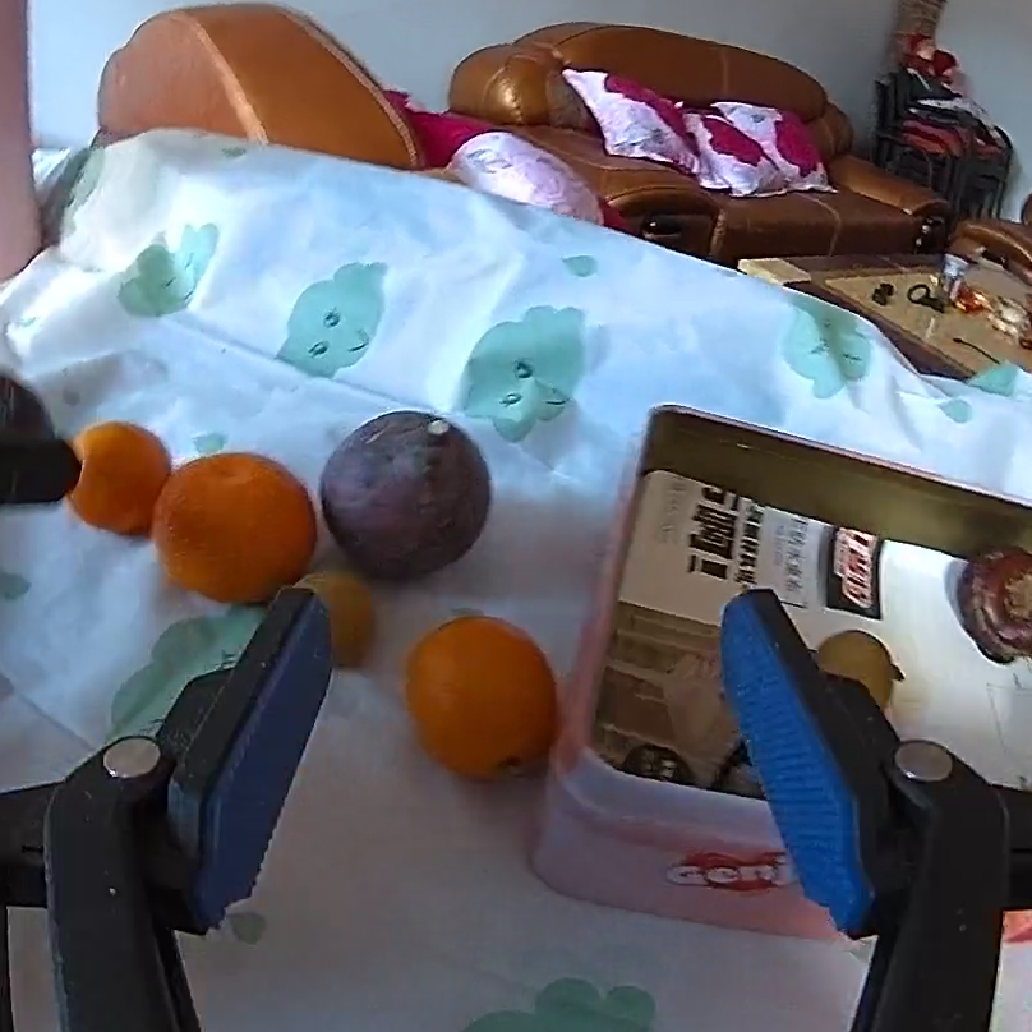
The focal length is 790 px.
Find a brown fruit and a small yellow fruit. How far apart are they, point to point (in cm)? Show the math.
Brown fruit: pixel (401, 485), depth: about 21.1 cm
Small yellow fruit: pixel (353, 612), depth: about 19.3 cm
Offset across the image: about 3.3 cm
Depth offset = 21.1 - 19.3 = 1.8 cm
Total distance = sqrt(offset across the image^2 + depth offset^2) = sqrt(3.3^2 + 1.8^2) = 3.8 cm
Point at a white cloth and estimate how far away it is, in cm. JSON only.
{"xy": [401, 917], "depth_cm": 13.8}
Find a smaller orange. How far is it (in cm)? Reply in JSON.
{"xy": [125, 468], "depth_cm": 21.4}
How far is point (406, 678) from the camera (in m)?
0.18
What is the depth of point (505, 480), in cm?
28.3
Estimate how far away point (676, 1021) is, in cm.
12.3
